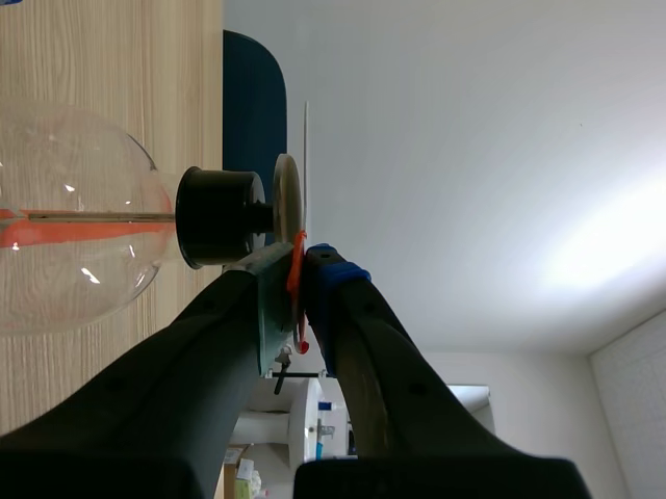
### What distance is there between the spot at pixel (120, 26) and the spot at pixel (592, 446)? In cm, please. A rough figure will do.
288

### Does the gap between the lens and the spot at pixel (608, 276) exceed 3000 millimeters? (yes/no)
no

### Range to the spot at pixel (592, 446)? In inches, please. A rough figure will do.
90

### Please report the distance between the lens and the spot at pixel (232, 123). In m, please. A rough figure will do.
0.60

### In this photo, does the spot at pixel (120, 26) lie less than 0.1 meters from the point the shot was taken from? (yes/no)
no

